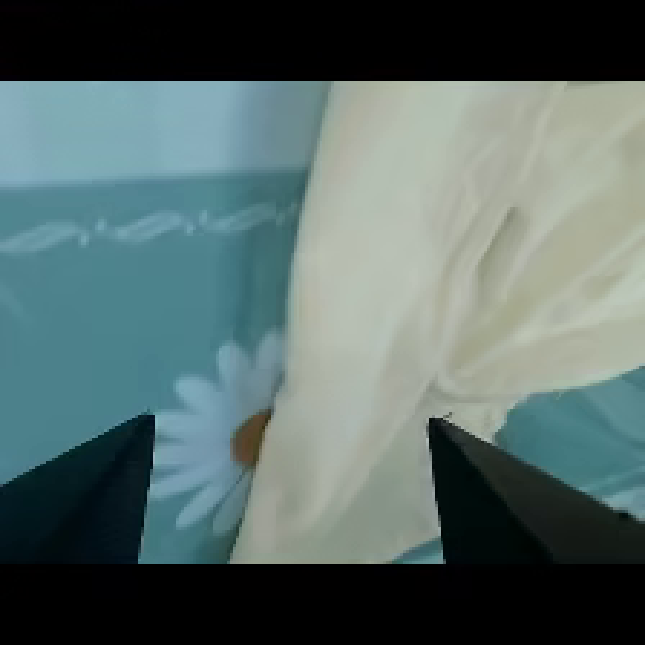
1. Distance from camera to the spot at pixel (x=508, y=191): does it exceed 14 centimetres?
Yes
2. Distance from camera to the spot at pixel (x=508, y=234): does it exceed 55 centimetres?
No
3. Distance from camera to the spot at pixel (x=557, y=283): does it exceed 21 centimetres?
Yes
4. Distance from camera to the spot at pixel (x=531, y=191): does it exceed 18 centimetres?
Yes
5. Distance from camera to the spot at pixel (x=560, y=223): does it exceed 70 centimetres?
No
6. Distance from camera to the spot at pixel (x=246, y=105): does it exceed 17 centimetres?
Yes
